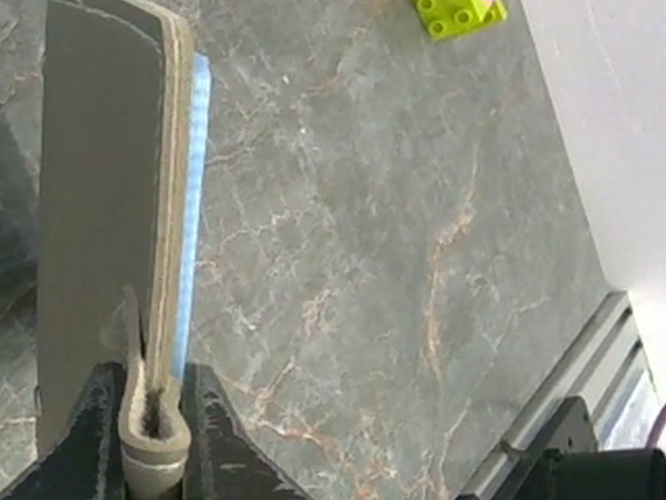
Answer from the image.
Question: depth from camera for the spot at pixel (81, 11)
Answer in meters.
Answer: 0.129 meters

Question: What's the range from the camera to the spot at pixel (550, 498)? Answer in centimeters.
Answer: 51.1 centimeters

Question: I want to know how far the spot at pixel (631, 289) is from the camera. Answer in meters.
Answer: 0.793 meters

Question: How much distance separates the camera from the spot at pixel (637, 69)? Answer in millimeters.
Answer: 748 millimeters

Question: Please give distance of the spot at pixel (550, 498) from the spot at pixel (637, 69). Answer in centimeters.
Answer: 38.0 centimeters

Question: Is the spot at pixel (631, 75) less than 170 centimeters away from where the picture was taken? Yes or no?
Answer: Yes

